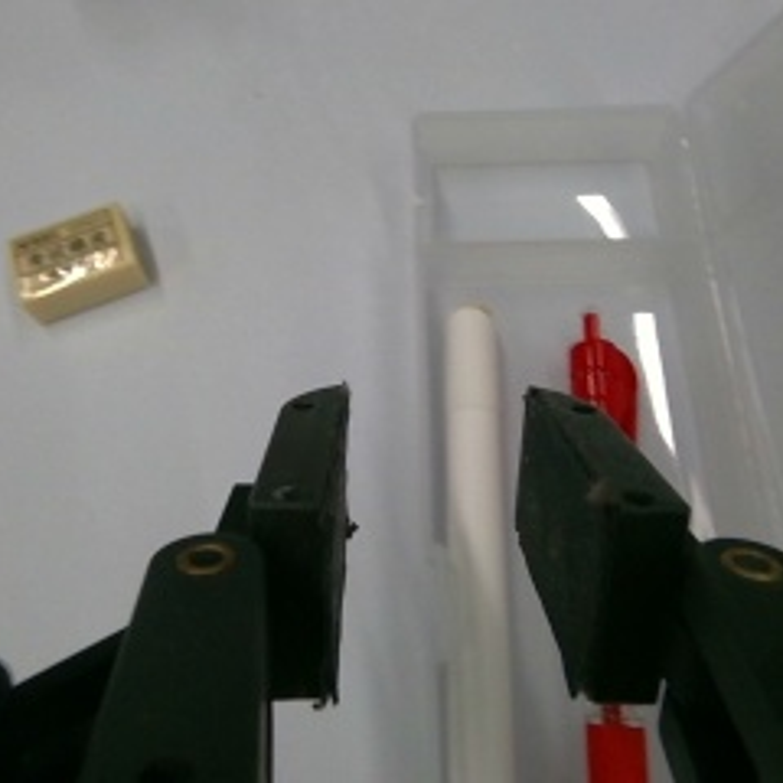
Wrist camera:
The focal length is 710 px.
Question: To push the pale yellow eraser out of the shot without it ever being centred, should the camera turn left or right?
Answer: right

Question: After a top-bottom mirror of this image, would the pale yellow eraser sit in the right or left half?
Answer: left

